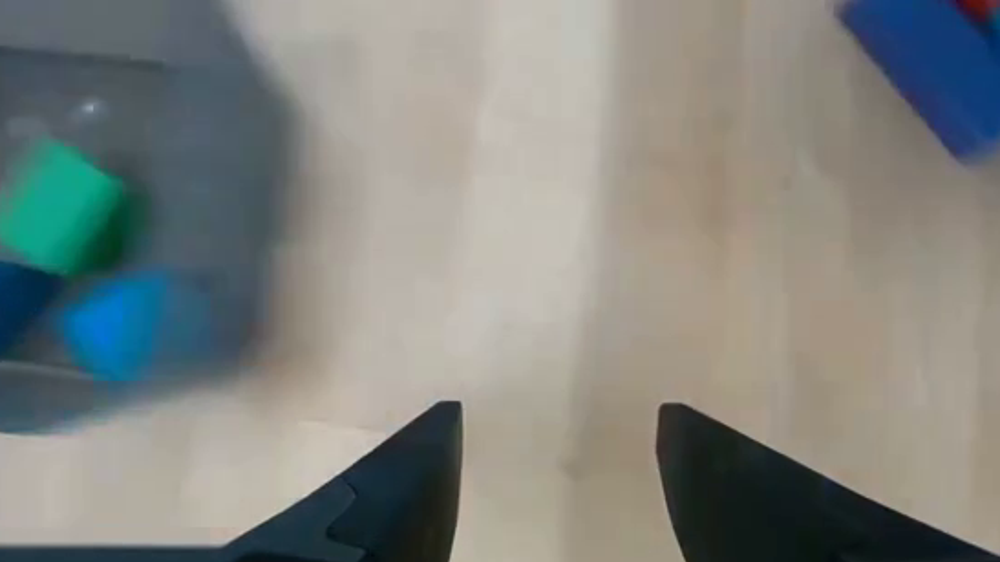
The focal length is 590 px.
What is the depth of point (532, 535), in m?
0.211
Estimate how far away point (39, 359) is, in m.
0.221
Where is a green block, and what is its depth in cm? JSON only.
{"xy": [53, 218], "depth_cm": 20.1}
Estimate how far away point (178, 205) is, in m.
0.206
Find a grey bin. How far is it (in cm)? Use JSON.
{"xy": [134, 63], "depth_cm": 22.4}
